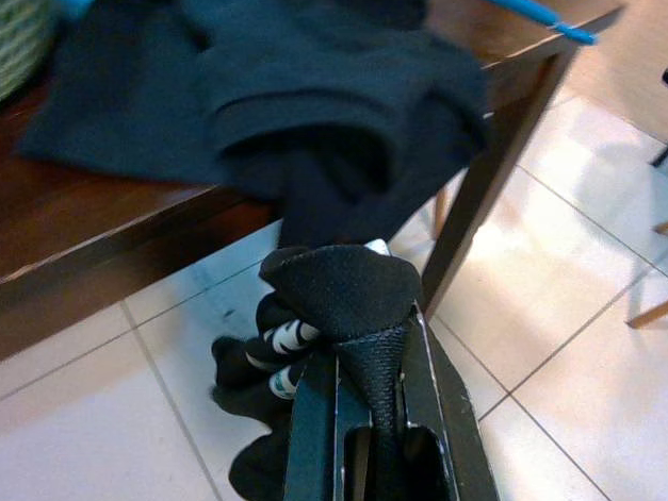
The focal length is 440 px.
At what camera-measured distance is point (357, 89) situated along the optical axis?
210 mm

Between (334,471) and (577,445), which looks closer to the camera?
(334,471)

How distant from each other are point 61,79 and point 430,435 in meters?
0.285

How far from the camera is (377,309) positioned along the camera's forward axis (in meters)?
0.078

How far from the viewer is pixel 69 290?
22.3 cm

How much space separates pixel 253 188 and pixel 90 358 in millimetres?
800

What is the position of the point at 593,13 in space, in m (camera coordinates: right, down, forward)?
(0.226, -0.207, 0.369)

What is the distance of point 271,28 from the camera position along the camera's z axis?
0.792 feet

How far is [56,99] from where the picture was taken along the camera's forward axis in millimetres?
242

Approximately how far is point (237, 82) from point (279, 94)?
25 millimetres

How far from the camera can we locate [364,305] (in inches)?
3.07

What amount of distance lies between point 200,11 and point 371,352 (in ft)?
0.854

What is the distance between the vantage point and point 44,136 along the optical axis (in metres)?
0.229

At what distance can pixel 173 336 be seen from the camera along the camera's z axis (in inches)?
35.00

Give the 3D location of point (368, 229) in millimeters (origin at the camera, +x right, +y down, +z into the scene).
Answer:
(21, -14, 274)

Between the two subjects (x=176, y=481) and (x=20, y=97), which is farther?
(x=176, y=481)

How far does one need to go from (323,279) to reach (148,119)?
8.01 inches

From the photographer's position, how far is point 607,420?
0.824 m

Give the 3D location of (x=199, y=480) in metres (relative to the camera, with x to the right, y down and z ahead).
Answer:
(-0.233, 0.399, 0.744)

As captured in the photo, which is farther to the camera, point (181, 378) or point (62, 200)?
point (181, 378)

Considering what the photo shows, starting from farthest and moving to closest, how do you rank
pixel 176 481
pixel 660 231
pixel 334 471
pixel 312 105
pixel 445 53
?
pixel 660 231, pixel 176 481, pixel 445 53, pixel 312 105, pixel 334 471

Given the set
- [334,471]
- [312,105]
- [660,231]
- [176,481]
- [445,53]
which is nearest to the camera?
[334,471]
